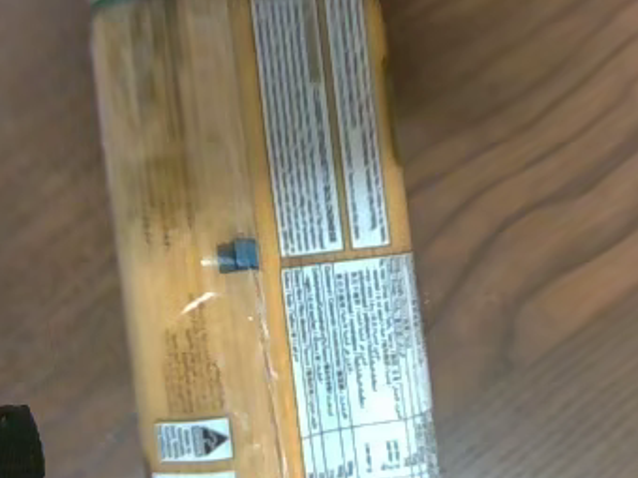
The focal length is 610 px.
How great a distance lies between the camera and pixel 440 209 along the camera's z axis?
203 millimetres

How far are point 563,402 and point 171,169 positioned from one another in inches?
5.93

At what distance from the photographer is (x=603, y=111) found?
0.203 meters

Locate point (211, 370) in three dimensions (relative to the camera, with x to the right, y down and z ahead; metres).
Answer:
(-0.022, 0.028, 0.134)

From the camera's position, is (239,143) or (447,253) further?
(447,253)

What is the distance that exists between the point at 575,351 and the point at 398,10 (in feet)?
0.434

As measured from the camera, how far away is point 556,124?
20.4cm

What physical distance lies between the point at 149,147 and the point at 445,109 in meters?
0.108

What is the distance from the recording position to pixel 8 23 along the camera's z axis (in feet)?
0.680

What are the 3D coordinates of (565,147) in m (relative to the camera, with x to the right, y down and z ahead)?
(0.086, -0.032, 0.203)

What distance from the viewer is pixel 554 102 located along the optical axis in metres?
0.204

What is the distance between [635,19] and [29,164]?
211 millimetres

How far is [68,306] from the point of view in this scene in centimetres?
20.4

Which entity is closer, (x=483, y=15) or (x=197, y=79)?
(x=197, y=79)

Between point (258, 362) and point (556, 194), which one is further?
point (556, 194)

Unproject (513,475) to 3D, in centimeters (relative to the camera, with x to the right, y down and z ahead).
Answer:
(6.6, 8.1, 20.0)

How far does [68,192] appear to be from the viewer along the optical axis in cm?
20.5

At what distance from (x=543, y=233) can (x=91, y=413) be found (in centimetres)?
15.9

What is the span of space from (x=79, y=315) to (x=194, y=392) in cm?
8.6

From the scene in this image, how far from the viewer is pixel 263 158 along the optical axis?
135 mm

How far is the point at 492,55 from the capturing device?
205 mm
